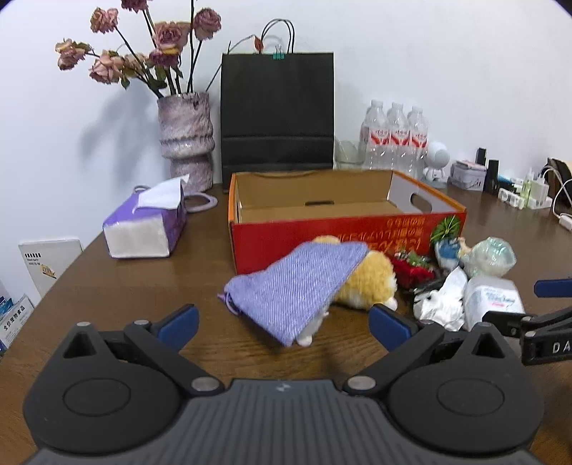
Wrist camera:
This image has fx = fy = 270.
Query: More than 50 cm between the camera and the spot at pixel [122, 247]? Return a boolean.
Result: False
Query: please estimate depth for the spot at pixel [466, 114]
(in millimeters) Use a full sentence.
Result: Measured from the camera, the spot at pixel [466, 114] is 649 mm away.
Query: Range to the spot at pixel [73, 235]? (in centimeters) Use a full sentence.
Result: Looking through the camera, the spot at pixel [73, 235] is about 73.6 cm away.
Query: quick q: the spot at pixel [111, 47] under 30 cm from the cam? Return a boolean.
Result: False
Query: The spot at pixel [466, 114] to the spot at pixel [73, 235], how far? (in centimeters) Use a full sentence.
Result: Taking depth into account, the spot at pixel [466, 114] and the spot at pixel [73, 235] are 140.4 cm apart.
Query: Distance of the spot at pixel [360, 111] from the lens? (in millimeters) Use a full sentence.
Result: The distance between the lens and the spot at pixel [360, 111] is 646 mm.
